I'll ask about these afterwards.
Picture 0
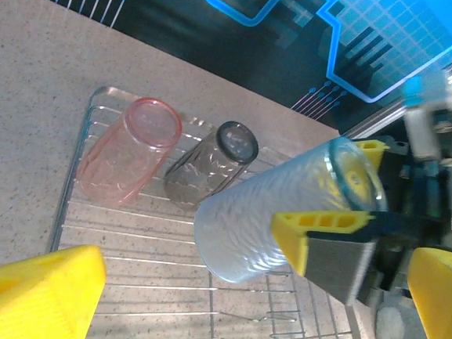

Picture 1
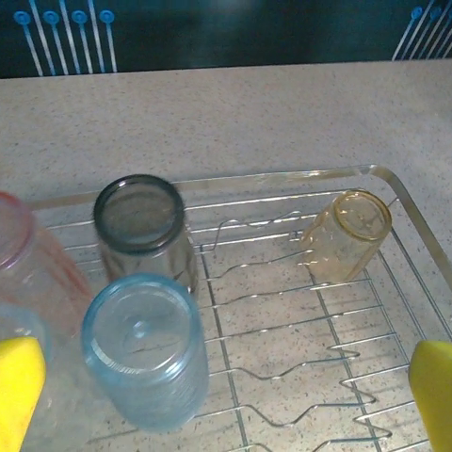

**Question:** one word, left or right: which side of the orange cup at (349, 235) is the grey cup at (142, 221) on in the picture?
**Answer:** left

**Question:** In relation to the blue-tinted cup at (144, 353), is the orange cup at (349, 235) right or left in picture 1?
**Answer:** right

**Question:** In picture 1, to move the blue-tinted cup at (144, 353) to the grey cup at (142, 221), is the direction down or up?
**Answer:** up

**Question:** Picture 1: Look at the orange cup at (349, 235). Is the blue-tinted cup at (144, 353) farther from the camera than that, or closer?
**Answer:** closer

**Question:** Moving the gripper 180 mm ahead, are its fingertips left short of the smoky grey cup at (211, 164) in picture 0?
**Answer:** yes

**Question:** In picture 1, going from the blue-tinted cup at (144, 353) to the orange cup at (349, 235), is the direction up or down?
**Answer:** up

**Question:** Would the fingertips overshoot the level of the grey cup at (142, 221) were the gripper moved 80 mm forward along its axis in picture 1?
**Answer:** no

